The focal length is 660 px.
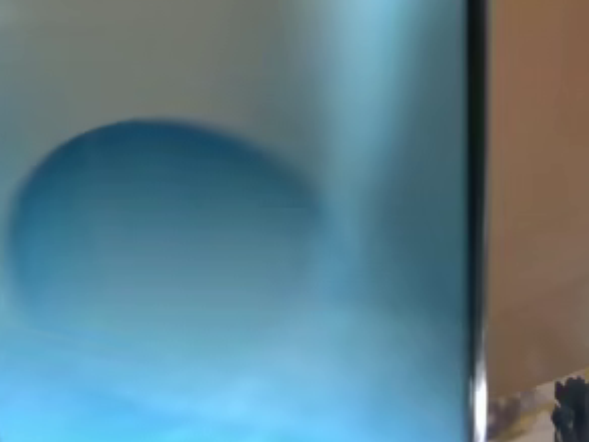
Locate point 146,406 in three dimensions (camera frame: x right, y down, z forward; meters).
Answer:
(-0.019, 0.024, 0.086)

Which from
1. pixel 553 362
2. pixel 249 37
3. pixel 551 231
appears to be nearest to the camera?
pixel 249 37

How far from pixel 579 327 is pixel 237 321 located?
38.12 inches

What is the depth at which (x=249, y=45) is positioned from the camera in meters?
0.06

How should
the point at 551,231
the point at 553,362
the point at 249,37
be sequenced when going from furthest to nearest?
the point at 553,362, the point at 551,231, the point at 249,37

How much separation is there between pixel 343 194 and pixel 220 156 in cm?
1.4

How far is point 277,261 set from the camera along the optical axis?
74 millimetres

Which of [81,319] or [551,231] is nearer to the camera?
[81,319]

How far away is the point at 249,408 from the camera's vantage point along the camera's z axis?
0.284 ft

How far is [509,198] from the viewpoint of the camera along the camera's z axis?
35.11 inches

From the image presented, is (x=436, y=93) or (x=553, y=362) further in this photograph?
(x=553, y=362)

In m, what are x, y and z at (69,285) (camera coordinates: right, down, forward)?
(-0.026, 0.007, 0.076)

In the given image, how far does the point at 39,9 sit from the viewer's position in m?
0.06

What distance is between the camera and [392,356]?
82mm

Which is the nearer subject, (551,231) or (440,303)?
(440,303)

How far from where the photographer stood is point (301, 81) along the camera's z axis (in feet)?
0.21

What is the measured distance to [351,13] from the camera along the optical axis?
0.06 meters

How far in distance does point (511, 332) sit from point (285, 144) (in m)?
0.96

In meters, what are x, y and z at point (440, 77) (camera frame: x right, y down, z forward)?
(0.014, -0.014, 0.063)

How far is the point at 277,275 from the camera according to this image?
0.07m

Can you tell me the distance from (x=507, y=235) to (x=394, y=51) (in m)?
0.90
